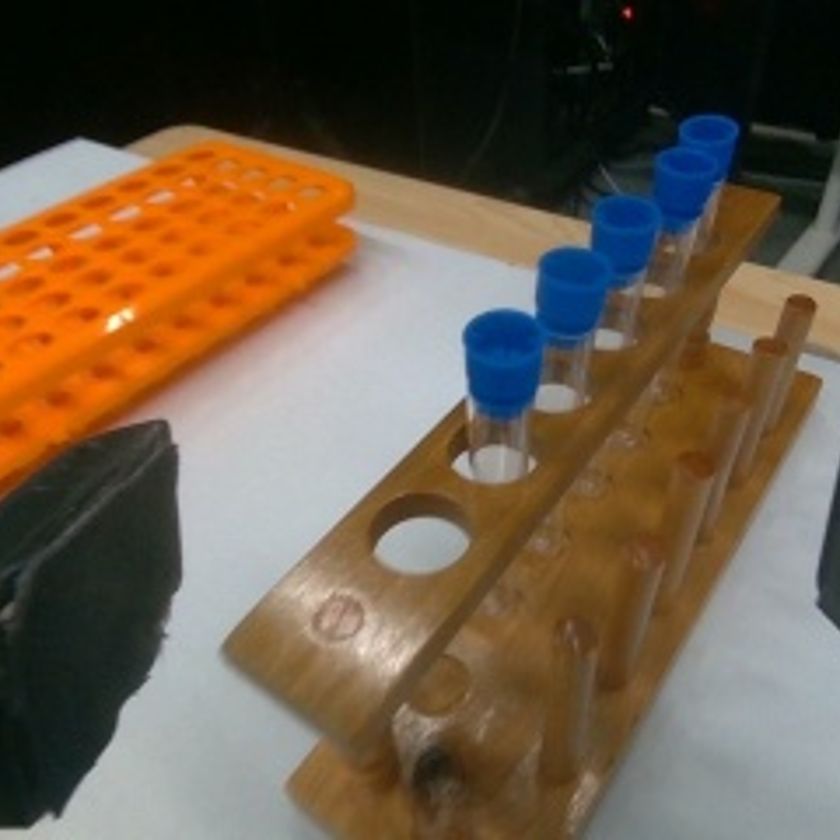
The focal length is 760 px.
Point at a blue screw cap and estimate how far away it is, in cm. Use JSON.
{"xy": [628, 218], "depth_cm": 19.1}
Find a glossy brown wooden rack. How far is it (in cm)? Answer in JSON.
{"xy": [470, 673], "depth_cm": 21.7}
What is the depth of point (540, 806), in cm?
18.8
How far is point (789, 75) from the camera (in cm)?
189.8
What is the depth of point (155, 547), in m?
0.082
